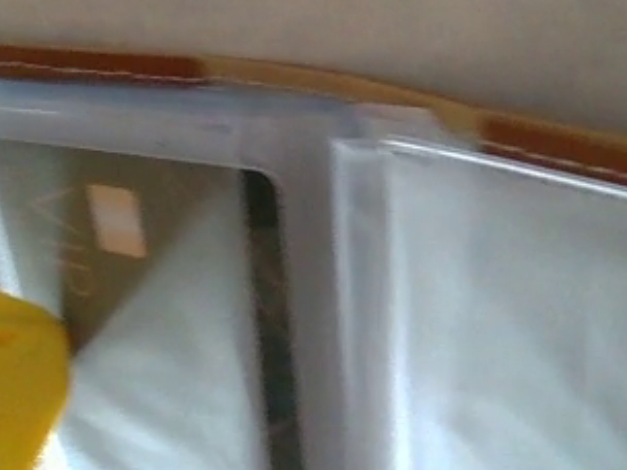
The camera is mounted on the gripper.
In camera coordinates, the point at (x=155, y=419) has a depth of 13.6 cm.
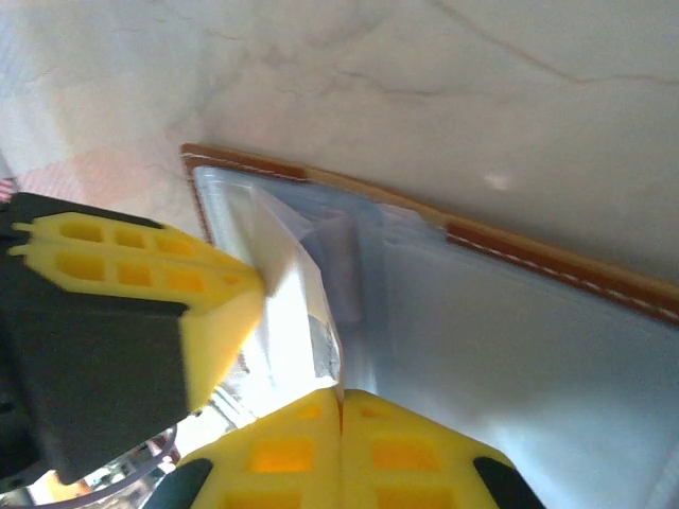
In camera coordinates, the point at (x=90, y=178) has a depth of 25.2 cm.
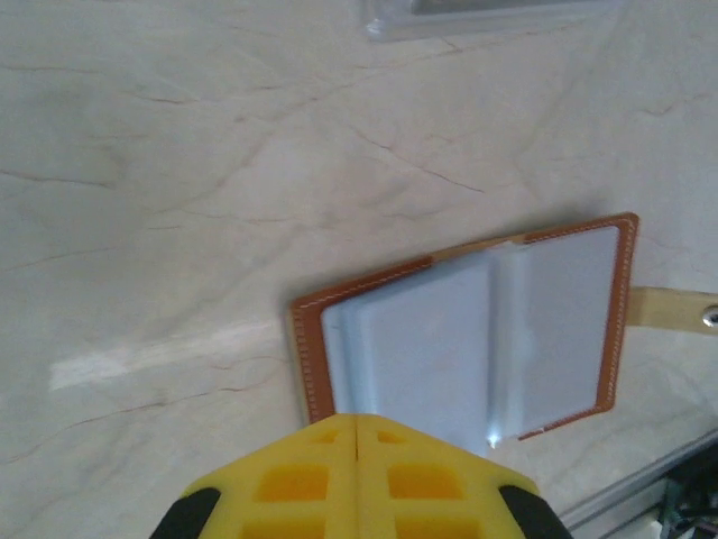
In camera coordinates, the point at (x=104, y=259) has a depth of 11.7 cm.
